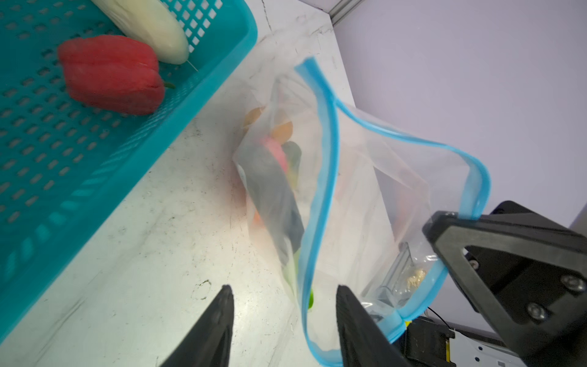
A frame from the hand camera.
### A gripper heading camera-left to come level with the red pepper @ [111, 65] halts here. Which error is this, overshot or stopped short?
stopped short

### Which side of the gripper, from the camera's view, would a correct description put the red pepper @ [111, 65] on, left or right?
left

